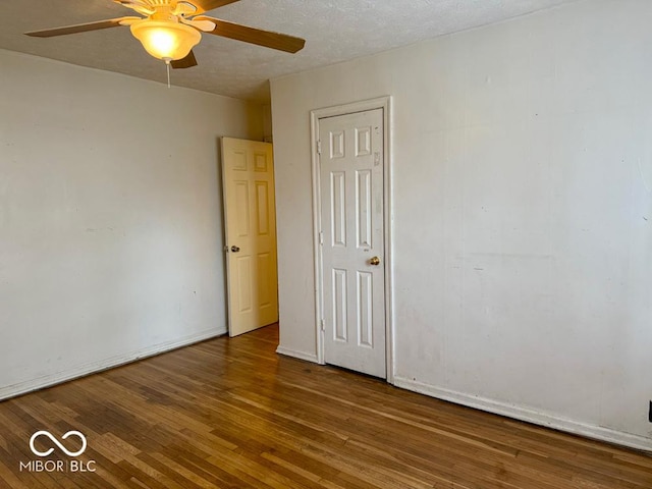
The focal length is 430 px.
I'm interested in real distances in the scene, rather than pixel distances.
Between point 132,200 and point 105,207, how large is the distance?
0.81 feet

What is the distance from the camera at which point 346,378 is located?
11.1 ft

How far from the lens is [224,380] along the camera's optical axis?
132 inches

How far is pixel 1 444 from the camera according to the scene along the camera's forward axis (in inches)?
98.4

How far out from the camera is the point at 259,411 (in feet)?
9.36

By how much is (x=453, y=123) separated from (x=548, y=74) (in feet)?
1.94

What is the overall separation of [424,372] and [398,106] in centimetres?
192

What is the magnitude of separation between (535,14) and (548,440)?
245cm

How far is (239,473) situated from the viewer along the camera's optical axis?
2.20 m

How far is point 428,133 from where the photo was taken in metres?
2.92

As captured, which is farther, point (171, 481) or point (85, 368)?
point (85, 368)

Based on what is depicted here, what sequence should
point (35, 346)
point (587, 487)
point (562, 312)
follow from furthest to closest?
1. point (35, 346)
2. point (562, 312)
3. point (587, 487)

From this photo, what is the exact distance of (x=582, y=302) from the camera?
2.46m

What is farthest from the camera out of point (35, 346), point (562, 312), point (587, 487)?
point (35, 346)

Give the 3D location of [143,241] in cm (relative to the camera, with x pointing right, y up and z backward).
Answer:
(-164, 2, -384)

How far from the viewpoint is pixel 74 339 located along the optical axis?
3.42 meters

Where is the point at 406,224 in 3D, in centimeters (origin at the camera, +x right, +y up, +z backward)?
(58, 14, -308)

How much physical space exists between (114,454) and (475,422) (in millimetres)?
2135

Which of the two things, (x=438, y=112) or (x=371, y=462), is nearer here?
(x=371, y=462)

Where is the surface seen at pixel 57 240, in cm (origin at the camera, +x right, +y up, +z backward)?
(-207, 3, -329)

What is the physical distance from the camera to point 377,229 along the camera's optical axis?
3236 millimetres

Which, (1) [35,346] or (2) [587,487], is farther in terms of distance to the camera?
(1) [35,346]

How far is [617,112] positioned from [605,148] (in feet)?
0.62
